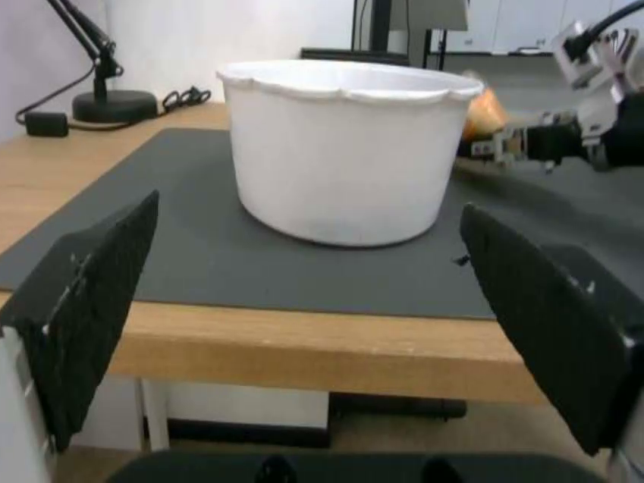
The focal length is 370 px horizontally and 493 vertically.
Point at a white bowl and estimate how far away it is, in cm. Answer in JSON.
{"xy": [344, 146], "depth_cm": 26.3}
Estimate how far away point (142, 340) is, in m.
0.217
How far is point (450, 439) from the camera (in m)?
1.214
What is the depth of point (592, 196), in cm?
38.4
